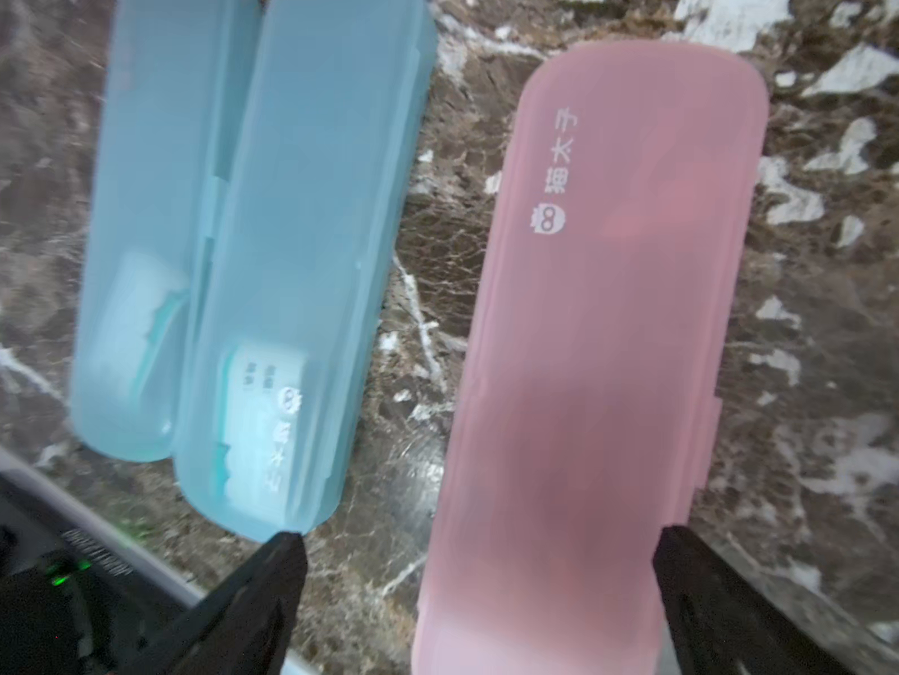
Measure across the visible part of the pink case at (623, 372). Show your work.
Physical span ≈ 7.3 cm
Opposite edges: (469, 343), (712, 390)
Span in pixels = √((712 − 469)² + (390 − 343)²) = 248 px
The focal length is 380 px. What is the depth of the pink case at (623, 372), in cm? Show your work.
Depth = focal length × physical span ÷ span in pixels = 380 × 7.3 ÷ 248 = 11.2 cm
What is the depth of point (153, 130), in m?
0.175
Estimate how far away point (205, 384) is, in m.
0.157
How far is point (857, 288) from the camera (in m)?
0.114
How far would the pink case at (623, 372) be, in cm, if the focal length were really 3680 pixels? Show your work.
Depth = focal length × physical span ÷ span in pixels = 3680 × 7.3 ÷ 248 = 108.3 cm
